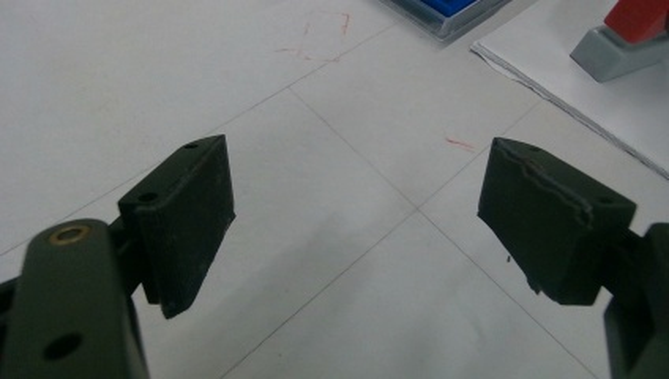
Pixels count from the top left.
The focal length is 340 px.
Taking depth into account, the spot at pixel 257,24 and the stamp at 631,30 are 19.2 centimetres apart.
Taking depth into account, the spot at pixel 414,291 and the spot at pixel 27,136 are 19.0 centimetres apart.
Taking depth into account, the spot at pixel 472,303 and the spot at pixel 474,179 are 5.6 centimetres apart.
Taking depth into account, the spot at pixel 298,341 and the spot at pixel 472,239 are 8.0 centimetres apart.
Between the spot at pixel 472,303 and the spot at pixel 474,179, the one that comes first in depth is the spot at pixel 472,303.
